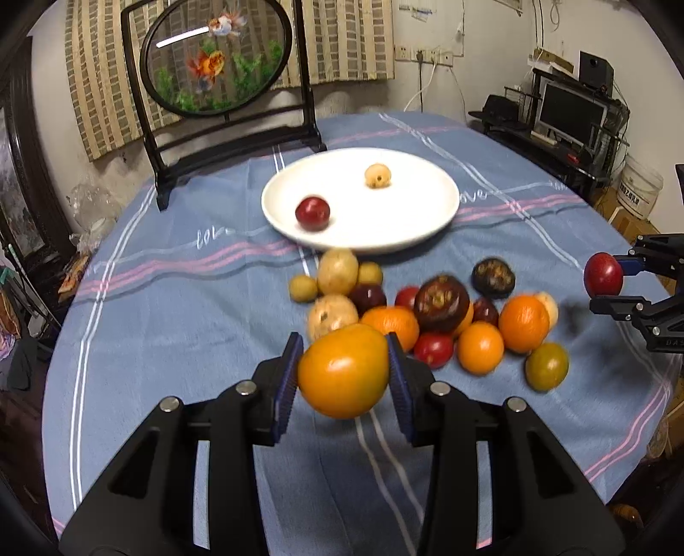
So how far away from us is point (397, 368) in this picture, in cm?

9.2 centimeters

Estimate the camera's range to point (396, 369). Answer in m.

0.092 meters

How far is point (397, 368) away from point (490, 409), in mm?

38 millimeters

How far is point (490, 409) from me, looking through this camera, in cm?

6.6 centimeters

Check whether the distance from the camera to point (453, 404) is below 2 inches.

no

